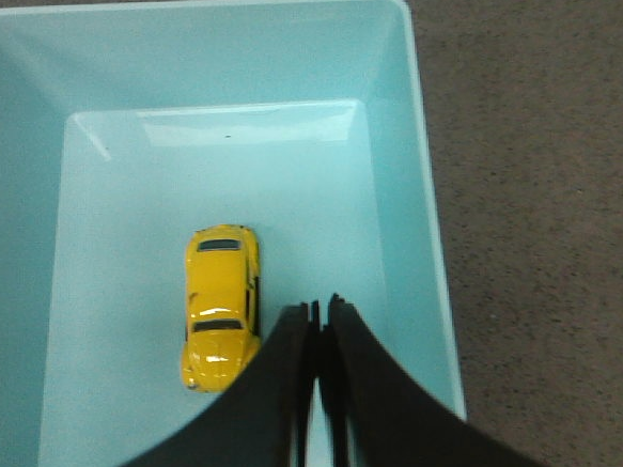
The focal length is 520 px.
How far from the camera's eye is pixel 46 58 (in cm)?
31.9

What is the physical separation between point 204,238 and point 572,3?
0.356 metres

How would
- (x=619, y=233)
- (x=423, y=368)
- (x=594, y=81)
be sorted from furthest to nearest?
(x=594, y=81) > (x=619, y=233) > (x=423, y=368)

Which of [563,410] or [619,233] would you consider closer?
[563,410]

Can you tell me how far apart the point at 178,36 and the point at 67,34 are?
0.203ft

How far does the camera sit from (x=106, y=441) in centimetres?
32.3

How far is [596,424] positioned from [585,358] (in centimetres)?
4.1

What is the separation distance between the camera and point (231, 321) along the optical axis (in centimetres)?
31.1

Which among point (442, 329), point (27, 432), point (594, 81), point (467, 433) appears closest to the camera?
point (467, 433)

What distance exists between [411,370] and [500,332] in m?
0.083

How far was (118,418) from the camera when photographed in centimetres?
32.7

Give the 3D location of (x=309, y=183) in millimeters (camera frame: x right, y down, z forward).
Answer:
(-2, -36, 374)

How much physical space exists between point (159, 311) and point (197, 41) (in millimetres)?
172

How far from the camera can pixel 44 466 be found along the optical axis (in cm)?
31.7

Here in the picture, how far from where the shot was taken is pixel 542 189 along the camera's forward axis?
0.382 metres

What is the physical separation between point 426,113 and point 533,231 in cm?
11.6

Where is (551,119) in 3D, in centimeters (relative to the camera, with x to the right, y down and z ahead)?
(18.4, -8.7, 39.9)

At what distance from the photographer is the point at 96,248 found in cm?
35.5

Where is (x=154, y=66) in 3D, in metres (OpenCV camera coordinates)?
(-0.100, -0.107, 0.335)

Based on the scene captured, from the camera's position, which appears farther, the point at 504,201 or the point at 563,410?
the point at 504,201

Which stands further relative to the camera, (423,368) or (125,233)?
(125,233)

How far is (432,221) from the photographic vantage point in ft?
0.860

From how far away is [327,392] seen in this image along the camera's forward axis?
115mm
